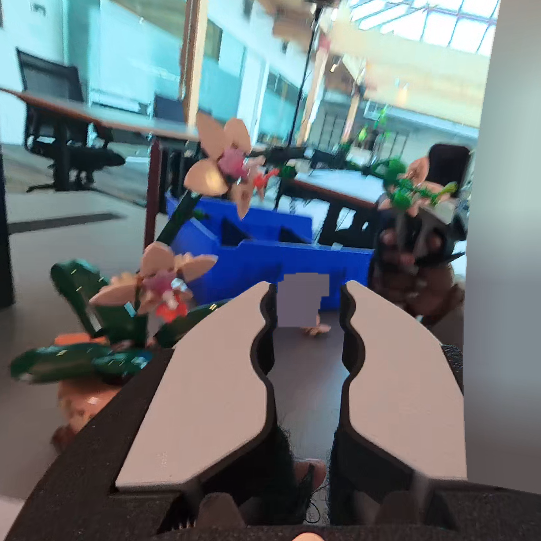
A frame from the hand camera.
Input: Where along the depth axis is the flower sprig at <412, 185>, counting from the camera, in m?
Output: The depth is 0.245m.
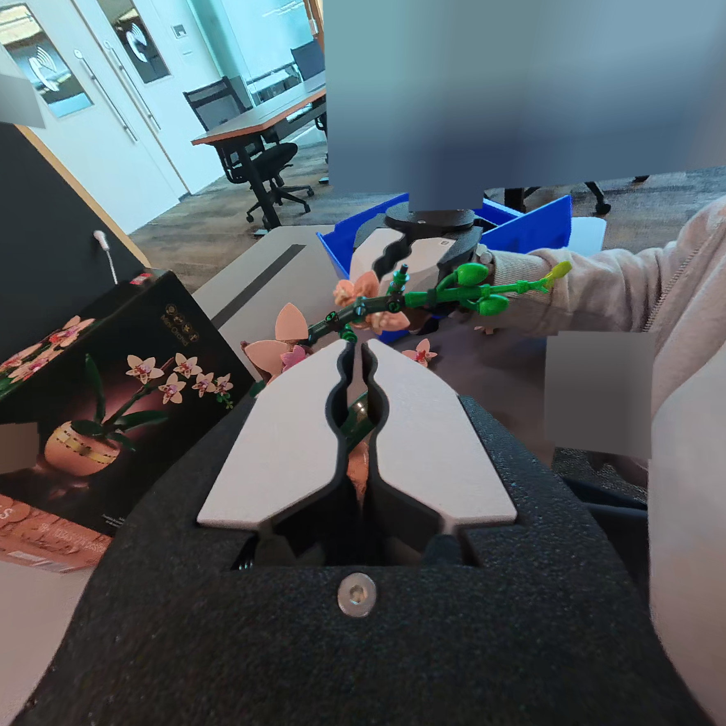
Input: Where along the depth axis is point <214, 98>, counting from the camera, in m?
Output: The depth is 2.658m.
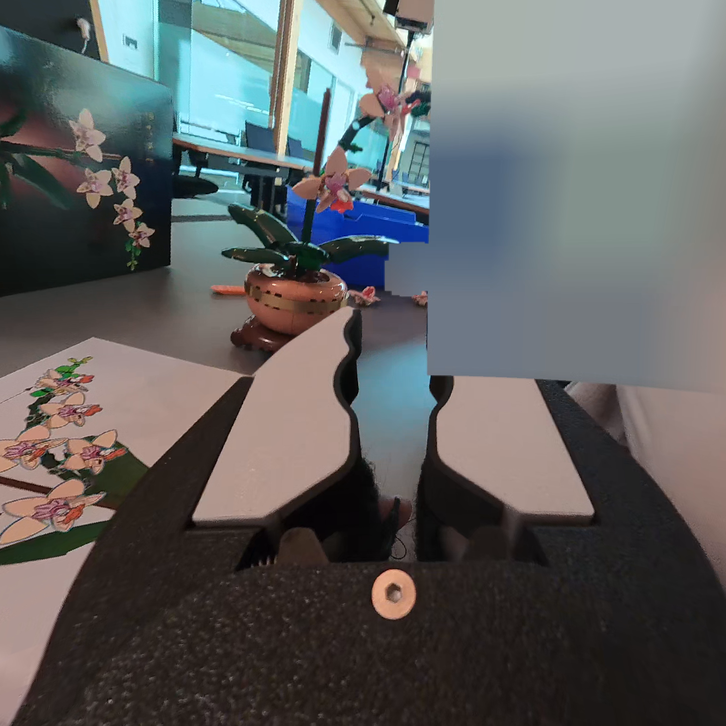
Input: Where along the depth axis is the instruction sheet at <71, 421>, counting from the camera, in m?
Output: The depth is 0.219m.
